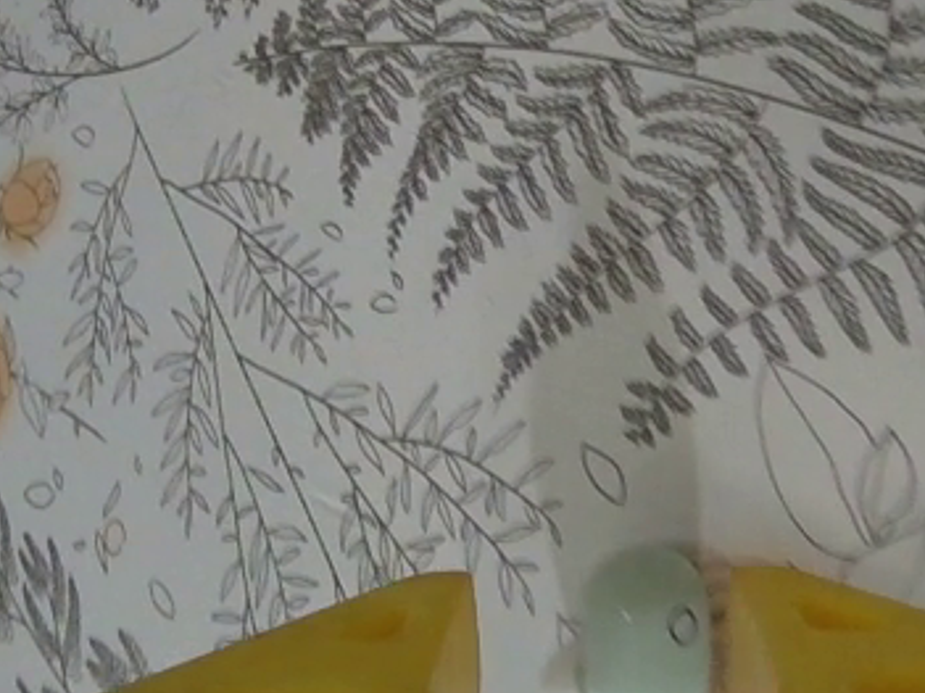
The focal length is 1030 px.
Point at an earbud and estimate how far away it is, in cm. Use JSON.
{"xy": [636, 638], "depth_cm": 12.0}
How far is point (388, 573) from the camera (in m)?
0.156
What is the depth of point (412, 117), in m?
0.166
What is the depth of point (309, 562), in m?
0.163
